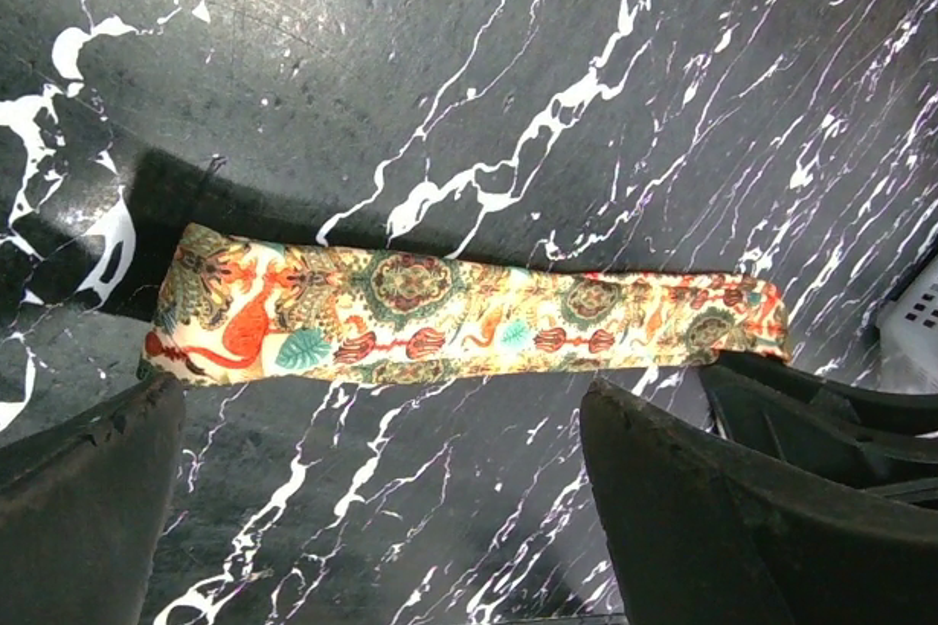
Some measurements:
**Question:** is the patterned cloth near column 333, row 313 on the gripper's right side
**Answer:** no

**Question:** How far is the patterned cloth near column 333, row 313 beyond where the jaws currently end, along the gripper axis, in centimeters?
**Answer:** 2.8

